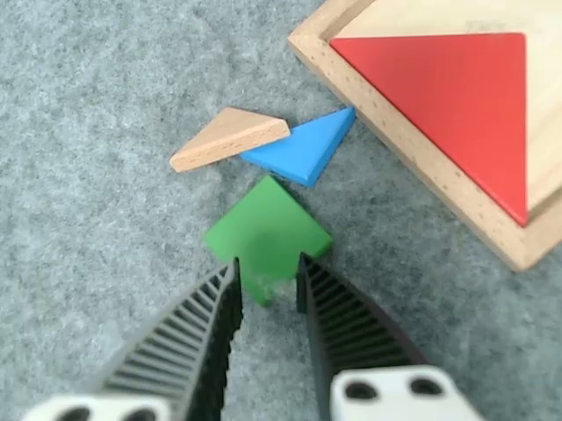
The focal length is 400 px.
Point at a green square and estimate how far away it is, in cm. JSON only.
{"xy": [268, 231], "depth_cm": 13.4}
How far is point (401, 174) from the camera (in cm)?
13.5
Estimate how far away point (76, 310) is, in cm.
15.5
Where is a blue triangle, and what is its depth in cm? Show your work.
Pixel: (303, 147)
Opposite edges: (294, 127), (319, 177)
Size in pixels = sqrt((319 - 294)^2 + (177 - 127)^2) = 56 px
Actual size: about 2.0 cm
Distance from the camera = focal length * actual size / size in pixels = 400 * 2.0 / 56 = 14.3 cm
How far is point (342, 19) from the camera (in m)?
0.145
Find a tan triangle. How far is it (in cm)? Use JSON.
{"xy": [229, 139], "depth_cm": 13.7}
